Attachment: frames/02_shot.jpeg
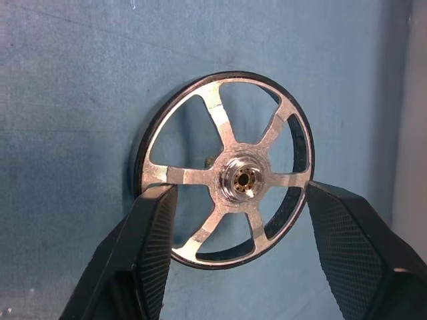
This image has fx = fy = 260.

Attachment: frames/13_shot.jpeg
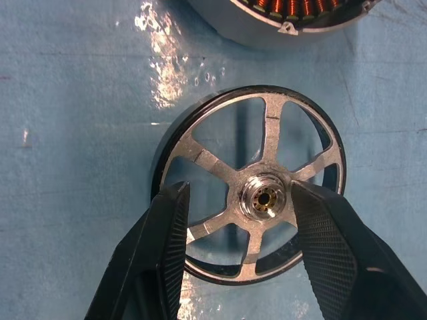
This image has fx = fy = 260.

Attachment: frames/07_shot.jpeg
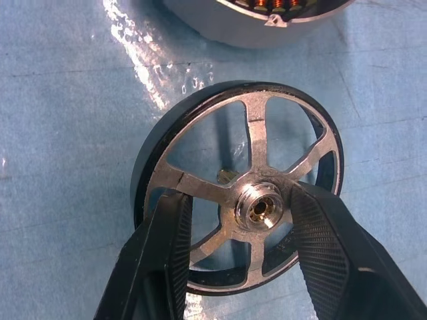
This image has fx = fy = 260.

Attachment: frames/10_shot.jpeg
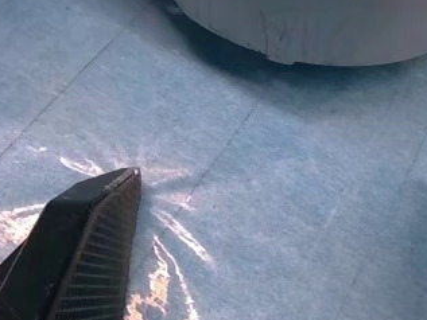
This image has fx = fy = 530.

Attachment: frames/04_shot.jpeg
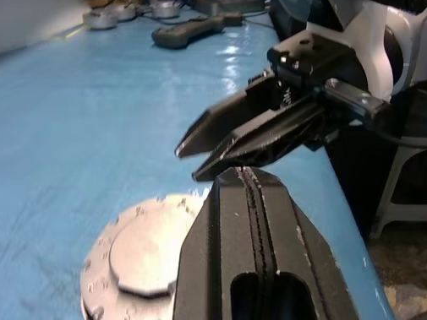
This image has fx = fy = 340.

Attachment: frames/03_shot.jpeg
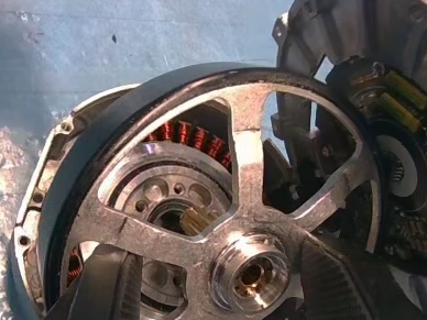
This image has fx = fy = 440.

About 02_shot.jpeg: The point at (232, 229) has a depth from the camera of 15.5 centimeters.
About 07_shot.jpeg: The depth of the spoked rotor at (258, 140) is 9.1 centimeters.
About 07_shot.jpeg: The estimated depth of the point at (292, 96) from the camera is 9.5 centimeters.
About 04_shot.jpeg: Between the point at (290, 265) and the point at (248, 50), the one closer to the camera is the point at (290, 265).
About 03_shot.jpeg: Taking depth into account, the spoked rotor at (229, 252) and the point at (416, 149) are 5.0 centimeters apart.
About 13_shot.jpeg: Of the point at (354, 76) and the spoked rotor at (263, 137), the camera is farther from the point at (354, 76).
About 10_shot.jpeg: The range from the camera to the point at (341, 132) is 12.0 centimeters.
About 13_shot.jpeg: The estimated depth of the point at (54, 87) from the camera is 10.7 centimeters.
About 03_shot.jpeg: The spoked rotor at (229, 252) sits 8.9 centimeters from the camera.
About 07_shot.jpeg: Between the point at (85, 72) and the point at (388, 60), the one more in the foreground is the point at (85, 72).
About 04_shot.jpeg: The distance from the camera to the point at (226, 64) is 60.0 centimeters.
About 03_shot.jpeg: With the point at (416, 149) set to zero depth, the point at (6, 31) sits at 5.4 centimeters.
